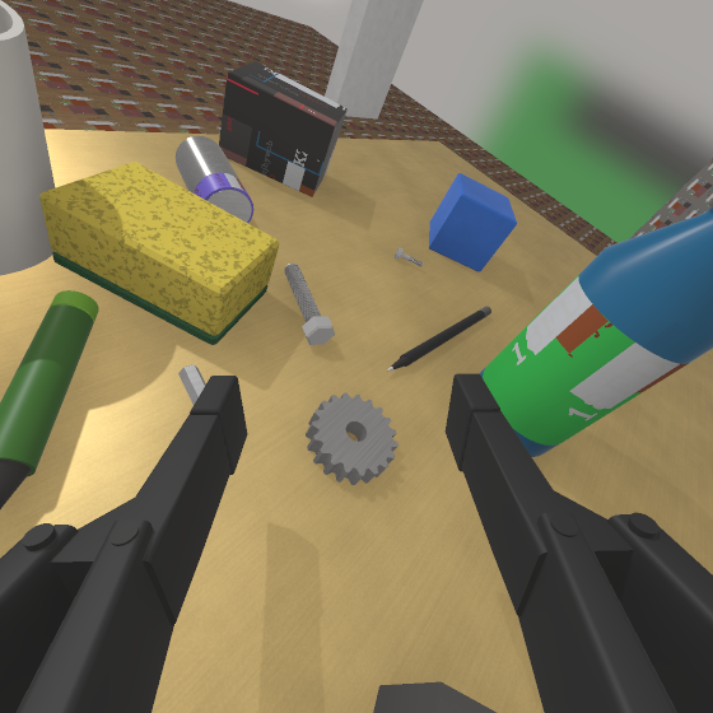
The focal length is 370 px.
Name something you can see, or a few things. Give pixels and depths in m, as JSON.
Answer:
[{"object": "marker", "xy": [41, 387], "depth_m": 0.129}, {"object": "sponge", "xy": [161, 248], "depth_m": 0.162}, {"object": "bolt", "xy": [315, 322], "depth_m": 0.202}, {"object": "bottle", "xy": [609, 334], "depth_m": 0.162}, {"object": "gear", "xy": [343, 448], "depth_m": 0.164}, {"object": "battery", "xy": [213, 176], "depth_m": 0.226}]

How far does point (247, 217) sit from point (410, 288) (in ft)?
0.421

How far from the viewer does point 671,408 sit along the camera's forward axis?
1.081 feet

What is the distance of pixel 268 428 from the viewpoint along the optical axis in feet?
0.553

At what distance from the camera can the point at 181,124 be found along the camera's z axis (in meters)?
1.878

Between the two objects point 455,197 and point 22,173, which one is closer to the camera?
point 22,173

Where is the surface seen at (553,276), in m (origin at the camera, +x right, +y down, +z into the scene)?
(0.222, -0.090, 0.423)

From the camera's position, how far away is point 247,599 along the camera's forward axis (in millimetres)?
126

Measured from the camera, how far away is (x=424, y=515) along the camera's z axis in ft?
0.560

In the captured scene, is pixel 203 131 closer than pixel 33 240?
No

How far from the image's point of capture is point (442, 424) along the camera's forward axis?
0.693ft

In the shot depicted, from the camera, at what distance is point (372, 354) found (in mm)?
226

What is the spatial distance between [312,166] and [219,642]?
31.0cm

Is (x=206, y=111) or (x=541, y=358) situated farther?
(x=206, y=111)

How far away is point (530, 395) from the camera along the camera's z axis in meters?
0.195

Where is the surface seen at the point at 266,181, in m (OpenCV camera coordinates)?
(-0.075, -0.146, 0.312)

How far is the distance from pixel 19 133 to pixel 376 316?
18.8 centimetres

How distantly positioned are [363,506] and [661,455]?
0.249m
